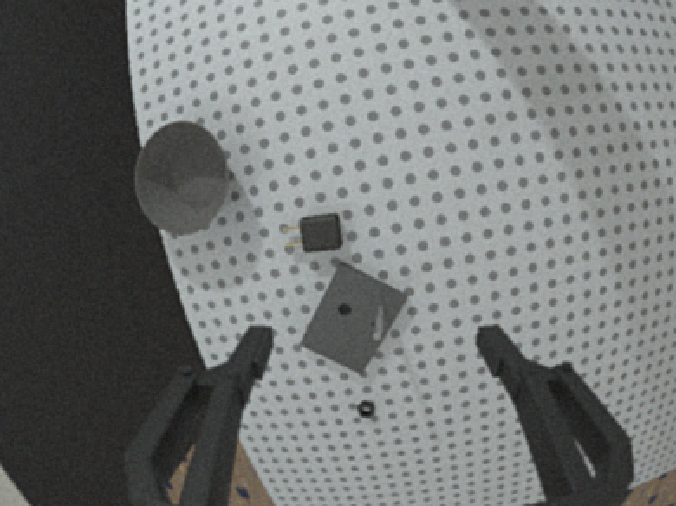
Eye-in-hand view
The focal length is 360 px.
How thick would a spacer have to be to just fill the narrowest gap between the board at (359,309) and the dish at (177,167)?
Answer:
~4.1 inches.
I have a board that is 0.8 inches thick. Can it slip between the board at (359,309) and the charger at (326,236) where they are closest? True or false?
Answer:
False.
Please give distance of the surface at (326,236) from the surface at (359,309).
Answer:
~2.7 inches.
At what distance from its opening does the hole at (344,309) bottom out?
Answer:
~0.4 inches.
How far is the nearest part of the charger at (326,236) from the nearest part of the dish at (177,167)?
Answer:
~2.1 inches.
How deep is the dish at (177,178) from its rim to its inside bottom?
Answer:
~1.3 inches.
